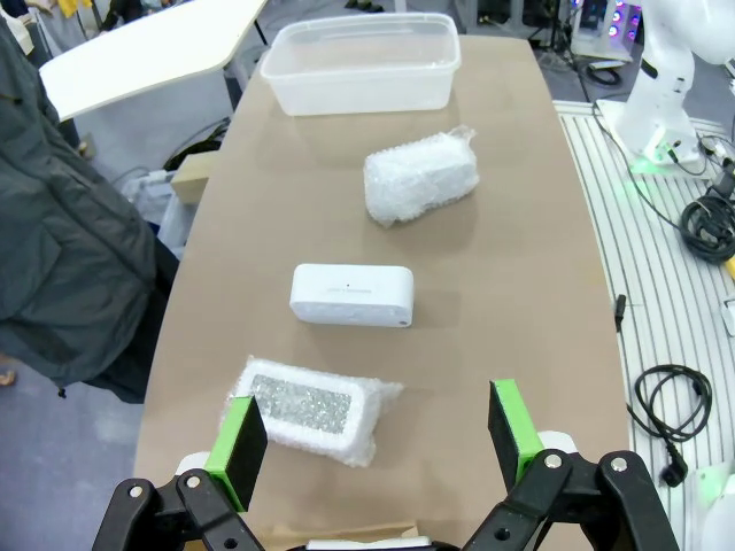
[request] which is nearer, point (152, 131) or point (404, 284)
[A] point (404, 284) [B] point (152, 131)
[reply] [A] point (404, 284)
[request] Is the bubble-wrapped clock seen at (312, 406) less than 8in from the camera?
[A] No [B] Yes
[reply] [A] No
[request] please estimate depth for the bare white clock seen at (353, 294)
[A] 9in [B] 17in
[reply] [B] 17in
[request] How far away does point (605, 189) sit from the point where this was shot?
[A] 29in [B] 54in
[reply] [A] 29in
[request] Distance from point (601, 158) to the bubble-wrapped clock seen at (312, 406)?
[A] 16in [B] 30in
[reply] [B] 30in
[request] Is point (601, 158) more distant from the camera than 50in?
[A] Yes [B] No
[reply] [B] No
